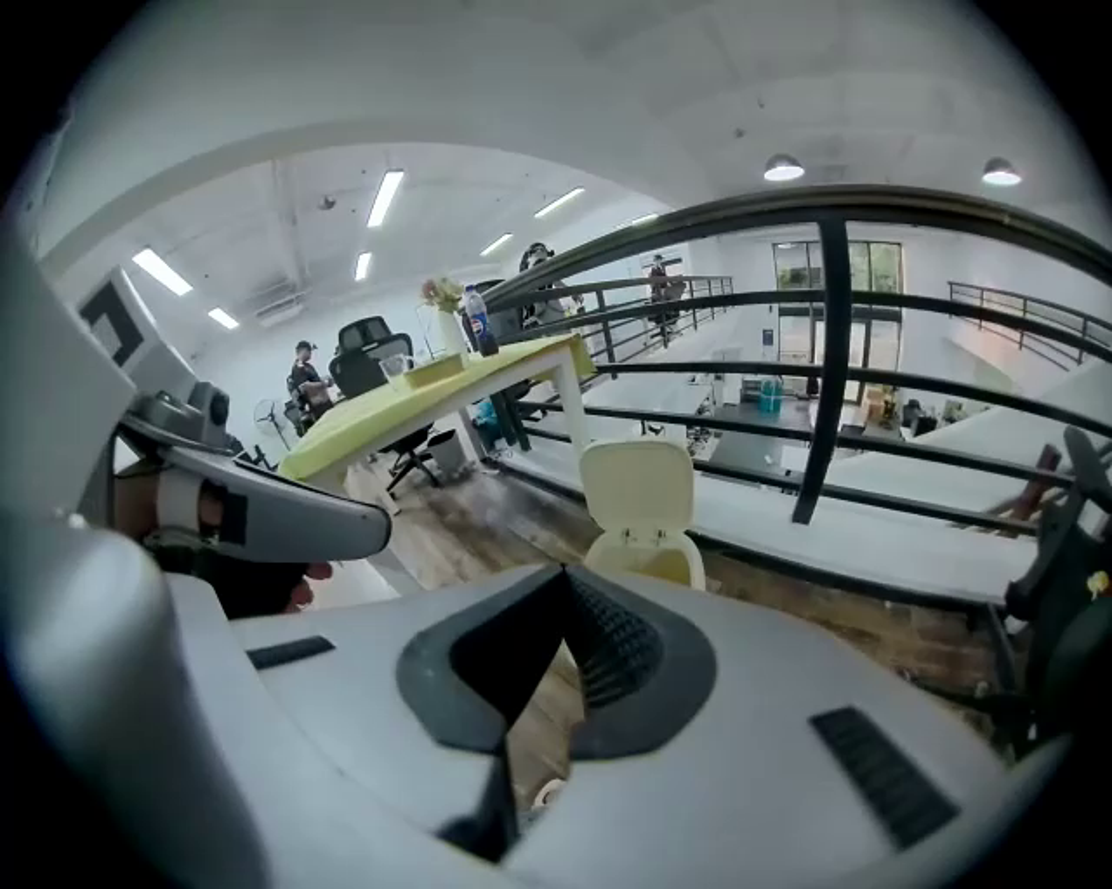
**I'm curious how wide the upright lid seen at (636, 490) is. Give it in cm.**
Probably around 17.8 centimeters.

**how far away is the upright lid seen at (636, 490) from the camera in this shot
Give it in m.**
Looks like 0.432 meters.

